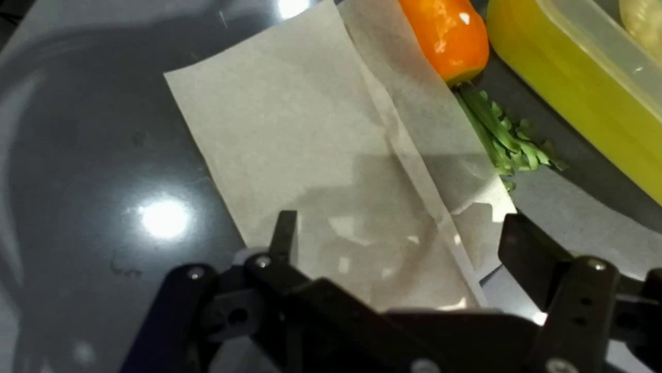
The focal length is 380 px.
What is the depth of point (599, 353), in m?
0.073
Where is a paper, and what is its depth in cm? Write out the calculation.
Pixel: (274, 99)
Opposite edges: (240, 231), (412, 144)
Apparent size = √((412 − 240)² + (231 − 144)²) = 193 px
True size ≈ 9.5 cm
Depth = focal length × true size / apparent size = 380 × 9.5 / 193 = 18.7 cm
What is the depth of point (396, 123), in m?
0.185
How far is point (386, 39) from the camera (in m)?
0.180
